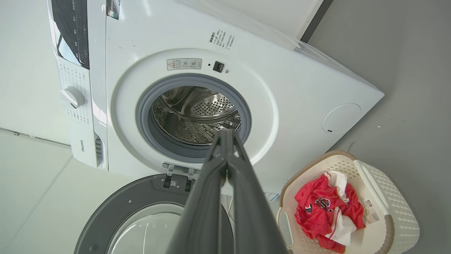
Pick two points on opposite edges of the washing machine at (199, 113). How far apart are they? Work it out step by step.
Real span ≈ 91.1 cm
Endpoints: (70, 128), (381, 92)
Span in the image = √((381 − 70)² + (128 − 92)²) = 313 px
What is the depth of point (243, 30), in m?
0.356
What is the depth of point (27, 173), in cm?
105.4
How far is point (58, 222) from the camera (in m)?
0.894
